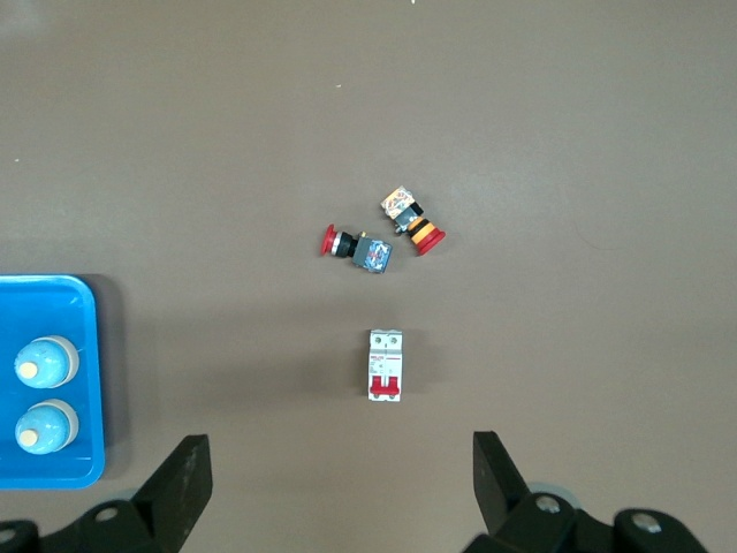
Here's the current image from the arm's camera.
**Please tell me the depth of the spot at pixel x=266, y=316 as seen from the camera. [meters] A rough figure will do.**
Roughly 0.54 meters.

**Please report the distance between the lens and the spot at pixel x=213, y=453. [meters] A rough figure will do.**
Roughly 0.56 meters.

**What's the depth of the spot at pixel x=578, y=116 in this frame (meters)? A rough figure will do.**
Roughly 0.51 meters.

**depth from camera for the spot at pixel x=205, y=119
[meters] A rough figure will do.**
Roughly 0.53 meters.

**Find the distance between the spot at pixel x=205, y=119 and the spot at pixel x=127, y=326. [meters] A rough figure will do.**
Roughly 0.27 meters.

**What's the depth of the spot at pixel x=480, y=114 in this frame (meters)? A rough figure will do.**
Roughly 0.52 meters.

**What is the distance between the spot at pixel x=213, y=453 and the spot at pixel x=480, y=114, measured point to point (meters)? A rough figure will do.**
Roughly 0.53 meters.

